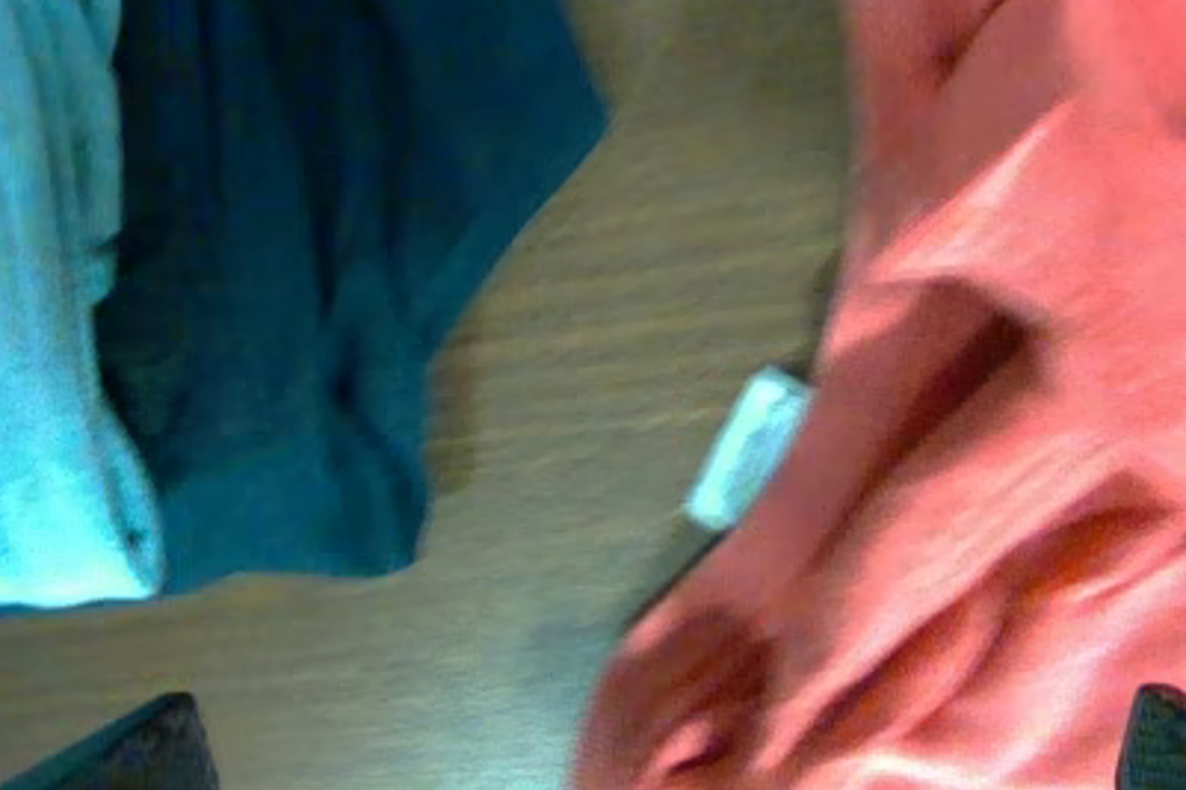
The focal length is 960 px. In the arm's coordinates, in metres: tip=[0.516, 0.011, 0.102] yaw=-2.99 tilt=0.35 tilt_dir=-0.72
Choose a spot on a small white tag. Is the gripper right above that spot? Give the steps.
Small white tag: pixel (773, 400)
Going straight down, the gripper lands at: (788, 474)
Offset right in the picture ≈ -0.004 m
Offset up in the picture ≈ 0.014 m
Picture right, in the arm's axes = (cos(yaw), sin(yaw)) = (cos(-2.99), sin(-2.99)) = (-0.989, -0.151)
Picture up, in the arm's axes = (-sin(yaw), cos(yaw)) = (0.151, -0.989)
Move = offset right · picture right + offset up · picture up = -0.004 · (-0.989, -0.151) + 0.014 · (0.151, -0.989) = (0.006, -0.013) m
Target = tip + move = (0.516, 0.011) + (0.006, -0.013) = (0.522, -0.002) m
Distance to move = √(0.006² + (-0.013)²) = 0.014 m
Lined up (within 0.02 m)? 0.014 < 0.02, so yes
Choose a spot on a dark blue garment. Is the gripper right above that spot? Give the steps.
Dark blue garment: pixel (365, 116)
Going straight down, the gripper lands at: (788, 474)
Offset right in the picture ≈ -0.078 m
Offset up in the picture ≈ 0.068 m
Picture right, in the arm's axes = (cos(yaw), sin(yaw)) = (cos(-2.99), sin(-2.99)) = (-0.989, -0.151)
Picture up, in the arm's axes = (-sin(yaw), cos(yaw)) = (0.151, -0.989)
Move = offset right · picture right + offset up · picture up = -0.078 · (-0.989, -0.151) + 0.068 · (0.151, -0.989) = (0.087, -0.055) m
Target = tip + move = (0.516, 0.011) + (0.087, -0.055) = (0.603, -0.044) m
Distance to move = √(0.087² + (-0.055)²) = 0.103 m
Lined up (within 0.02 m)? 0.103 ≥ 0.02, so no
